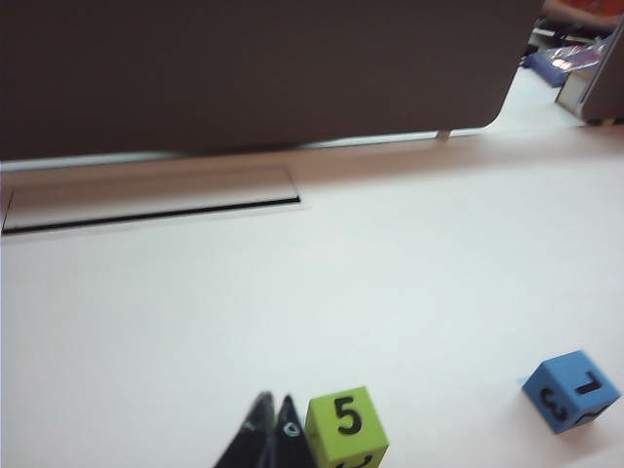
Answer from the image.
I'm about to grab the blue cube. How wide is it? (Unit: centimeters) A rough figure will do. 7 centimeters
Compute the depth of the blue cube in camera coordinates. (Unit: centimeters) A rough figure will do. 39 centimeters
